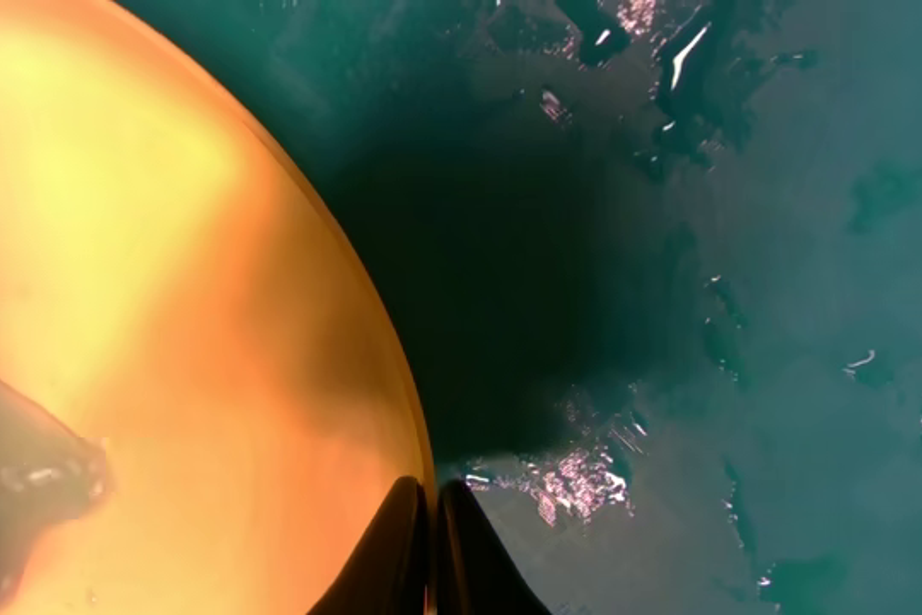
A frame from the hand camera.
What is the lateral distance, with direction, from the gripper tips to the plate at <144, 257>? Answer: left: 54 mm
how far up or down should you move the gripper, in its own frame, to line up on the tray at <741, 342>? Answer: up: 26 mm
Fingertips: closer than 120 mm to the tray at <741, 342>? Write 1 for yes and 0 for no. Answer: 1
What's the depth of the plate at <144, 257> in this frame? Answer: approximately 105 mm
